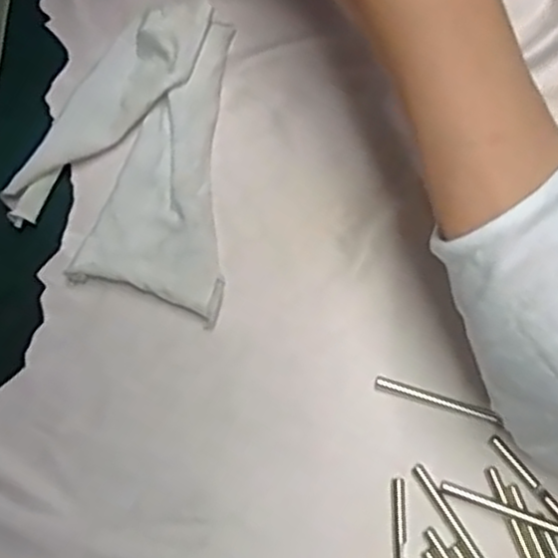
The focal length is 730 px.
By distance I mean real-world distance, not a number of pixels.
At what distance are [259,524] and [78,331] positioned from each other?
10.6cm

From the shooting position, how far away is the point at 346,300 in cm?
30.4

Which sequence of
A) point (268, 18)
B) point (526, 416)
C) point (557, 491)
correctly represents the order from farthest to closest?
1. point (268, 18)
2. point (557, 491)
3. point (526, 416)

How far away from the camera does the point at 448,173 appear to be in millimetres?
217

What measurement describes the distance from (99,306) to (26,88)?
104mm

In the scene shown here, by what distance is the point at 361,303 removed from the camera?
0.30 metres

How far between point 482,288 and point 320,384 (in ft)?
0.32

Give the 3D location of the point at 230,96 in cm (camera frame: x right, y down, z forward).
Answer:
(-2.1, -8.1, 32.7)

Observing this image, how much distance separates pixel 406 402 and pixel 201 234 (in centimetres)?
10.9

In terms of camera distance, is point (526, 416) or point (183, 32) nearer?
point (526, 416)

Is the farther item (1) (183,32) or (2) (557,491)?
(1) (183,32)

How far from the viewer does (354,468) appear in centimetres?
28.3

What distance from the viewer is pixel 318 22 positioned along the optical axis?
1.095 ft

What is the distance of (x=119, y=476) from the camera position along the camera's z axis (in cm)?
28.4

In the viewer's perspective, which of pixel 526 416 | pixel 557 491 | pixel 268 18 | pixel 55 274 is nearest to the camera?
pixel 526 416

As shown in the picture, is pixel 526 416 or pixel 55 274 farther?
pixel 55 274

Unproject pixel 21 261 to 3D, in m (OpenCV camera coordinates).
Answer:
(-0.104, -0.007, 0.306)

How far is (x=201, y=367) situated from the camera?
0.971 ft

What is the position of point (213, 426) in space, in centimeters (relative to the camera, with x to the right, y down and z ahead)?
(-2.6, 5.9, 29.0)

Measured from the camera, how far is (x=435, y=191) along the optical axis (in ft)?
0.73

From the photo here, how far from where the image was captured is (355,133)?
32.1 centimetres

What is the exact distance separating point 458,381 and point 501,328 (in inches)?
3.02

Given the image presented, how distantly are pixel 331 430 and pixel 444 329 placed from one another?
6.4 cm
